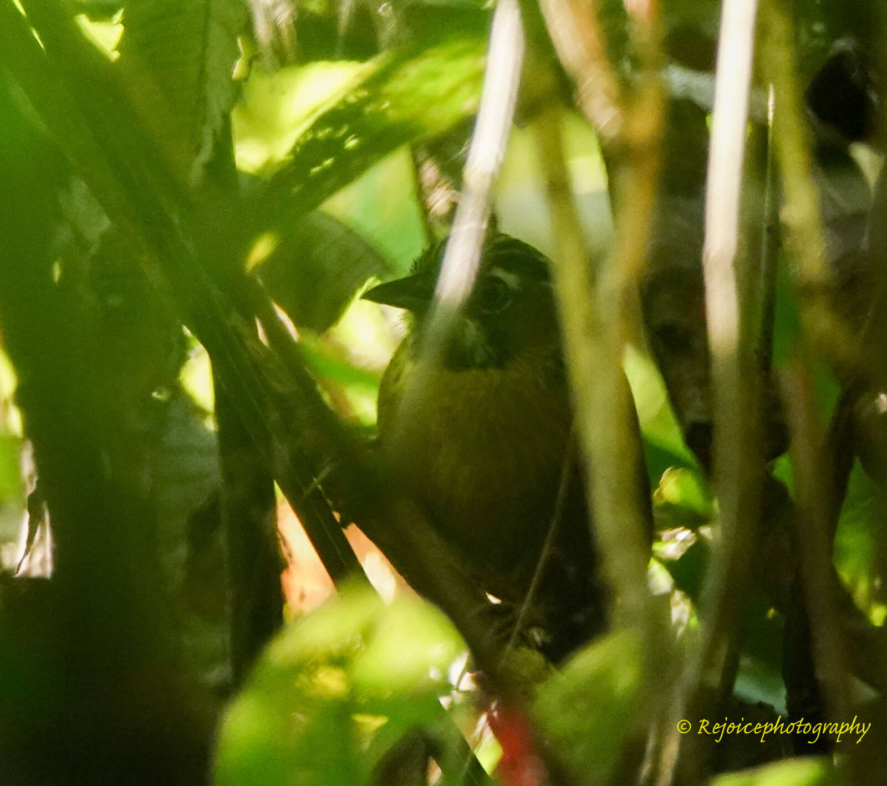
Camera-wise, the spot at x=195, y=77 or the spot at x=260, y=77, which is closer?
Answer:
The spot at x=195, y=77
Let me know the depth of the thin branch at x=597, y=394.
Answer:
0.405m
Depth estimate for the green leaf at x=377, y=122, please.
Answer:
0.426m
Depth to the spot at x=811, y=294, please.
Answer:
0.430m
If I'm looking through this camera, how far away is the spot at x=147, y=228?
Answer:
0.411m
